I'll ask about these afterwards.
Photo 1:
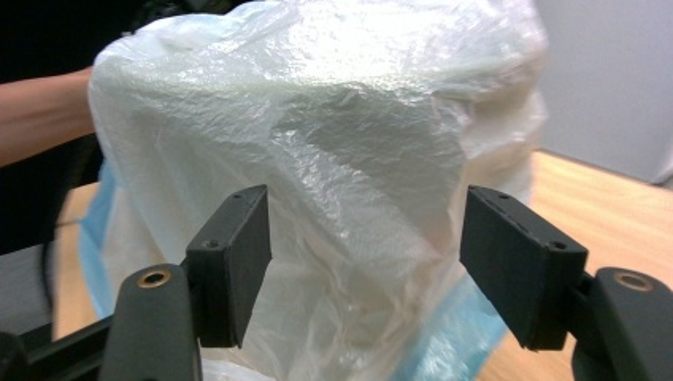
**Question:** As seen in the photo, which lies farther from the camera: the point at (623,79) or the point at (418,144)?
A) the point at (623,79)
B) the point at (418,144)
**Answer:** A

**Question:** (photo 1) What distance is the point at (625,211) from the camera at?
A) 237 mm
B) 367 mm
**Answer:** B

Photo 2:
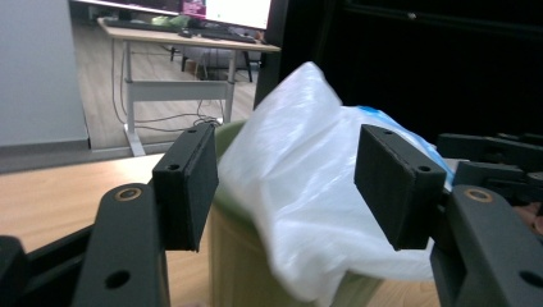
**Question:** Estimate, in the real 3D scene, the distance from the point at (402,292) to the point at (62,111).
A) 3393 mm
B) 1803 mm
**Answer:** B

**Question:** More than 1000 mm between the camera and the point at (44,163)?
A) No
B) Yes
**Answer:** B

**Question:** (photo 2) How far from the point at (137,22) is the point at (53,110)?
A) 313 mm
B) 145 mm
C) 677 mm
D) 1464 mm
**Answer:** C

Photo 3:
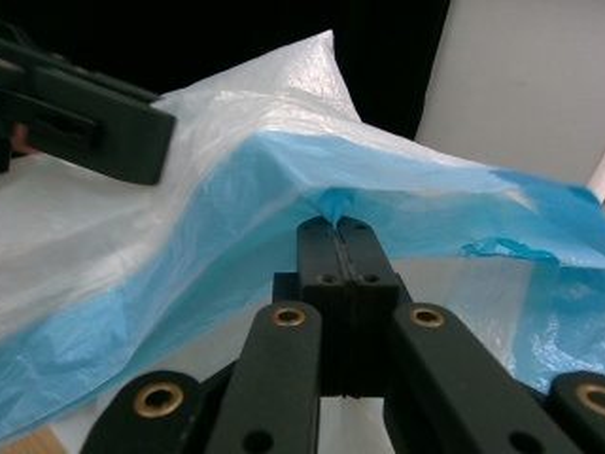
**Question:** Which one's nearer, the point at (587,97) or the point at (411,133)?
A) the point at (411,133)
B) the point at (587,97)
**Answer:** B

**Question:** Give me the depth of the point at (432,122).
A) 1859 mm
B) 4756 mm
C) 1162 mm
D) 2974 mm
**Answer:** A

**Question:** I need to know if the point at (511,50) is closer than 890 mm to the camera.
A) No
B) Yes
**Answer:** A

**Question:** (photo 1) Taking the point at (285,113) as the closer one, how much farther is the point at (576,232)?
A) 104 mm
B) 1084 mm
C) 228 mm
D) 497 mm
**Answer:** C

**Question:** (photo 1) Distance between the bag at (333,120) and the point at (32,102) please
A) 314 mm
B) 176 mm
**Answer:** A

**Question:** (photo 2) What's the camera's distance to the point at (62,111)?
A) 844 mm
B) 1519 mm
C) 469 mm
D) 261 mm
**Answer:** B

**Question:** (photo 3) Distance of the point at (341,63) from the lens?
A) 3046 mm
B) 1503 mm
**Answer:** B

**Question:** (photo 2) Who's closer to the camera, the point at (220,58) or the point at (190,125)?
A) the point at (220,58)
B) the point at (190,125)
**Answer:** B

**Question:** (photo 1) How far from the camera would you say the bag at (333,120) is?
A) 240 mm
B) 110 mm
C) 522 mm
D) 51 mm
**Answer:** B

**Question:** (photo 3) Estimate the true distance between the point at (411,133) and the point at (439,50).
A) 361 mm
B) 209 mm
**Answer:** A

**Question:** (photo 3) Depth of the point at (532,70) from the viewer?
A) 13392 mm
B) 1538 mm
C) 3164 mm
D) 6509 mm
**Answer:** B

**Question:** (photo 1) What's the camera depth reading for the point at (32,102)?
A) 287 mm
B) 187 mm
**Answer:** A

